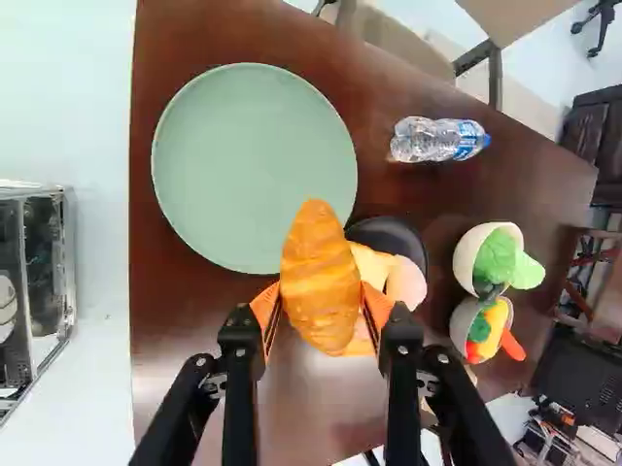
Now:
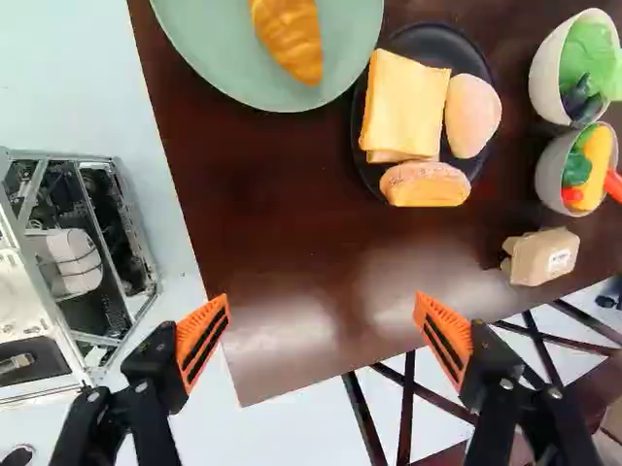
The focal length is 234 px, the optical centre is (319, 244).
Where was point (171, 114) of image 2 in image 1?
[148, 262]
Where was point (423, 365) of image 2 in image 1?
hidden
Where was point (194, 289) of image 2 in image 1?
[116, 336]
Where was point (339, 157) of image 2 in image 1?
hidden
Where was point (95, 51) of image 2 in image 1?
[81, 82]
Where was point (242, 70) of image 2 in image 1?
[227, 238]
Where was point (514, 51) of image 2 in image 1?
[447, 234]
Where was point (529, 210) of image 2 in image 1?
[444, 345]
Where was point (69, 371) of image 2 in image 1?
out of view
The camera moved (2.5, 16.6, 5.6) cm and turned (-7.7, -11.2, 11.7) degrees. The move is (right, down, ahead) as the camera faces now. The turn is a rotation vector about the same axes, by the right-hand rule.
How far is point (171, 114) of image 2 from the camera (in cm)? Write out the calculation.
Same point in image 1: (148, 262)
Lens distortion: small
With the camera's turn undone = (148, 262) rotated by (7.7, 11.2, -11.7) degrees = (214, 256)
Shift in y = 256 − 114 = 142 px
Pixels from centre = 256 − 244 = 12 px
Depth = (focal length × move down − pixels from centre × move ahead) ÷ shift = (234 × 16.6 − 12 × 5.6) ÷ 142 = (3884.4 − 67.2) ÷ 142 = 3817.2 ÷ 142 = 26.9 cm
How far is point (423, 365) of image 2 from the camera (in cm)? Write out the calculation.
Same point in image 1: hidden, so can't triangulate
Depth ≈ 163.8 cm
